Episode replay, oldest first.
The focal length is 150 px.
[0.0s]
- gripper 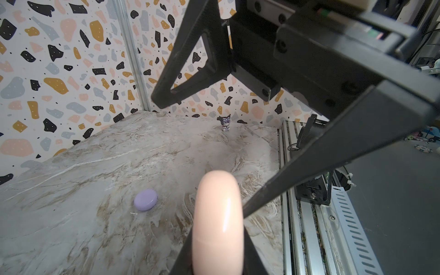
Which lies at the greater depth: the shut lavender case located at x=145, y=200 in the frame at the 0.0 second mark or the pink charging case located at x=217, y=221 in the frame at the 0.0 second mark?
the shut lavender case
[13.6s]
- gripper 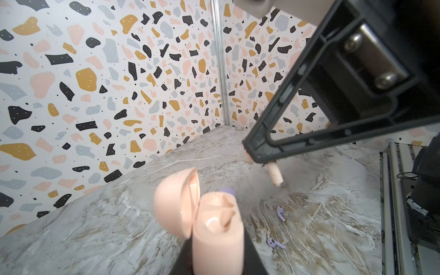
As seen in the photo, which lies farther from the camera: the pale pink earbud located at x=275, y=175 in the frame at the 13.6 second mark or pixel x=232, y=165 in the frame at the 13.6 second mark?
pixel x=232, y=165 in the frame at the 13.6 second mark
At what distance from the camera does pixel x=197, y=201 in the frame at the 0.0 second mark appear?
approximately 73 mm
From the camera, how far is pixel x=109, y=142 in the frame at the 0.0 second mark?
approximately 570 mm
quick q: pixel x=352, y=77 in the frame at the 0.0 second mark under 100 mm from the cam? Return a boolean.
true
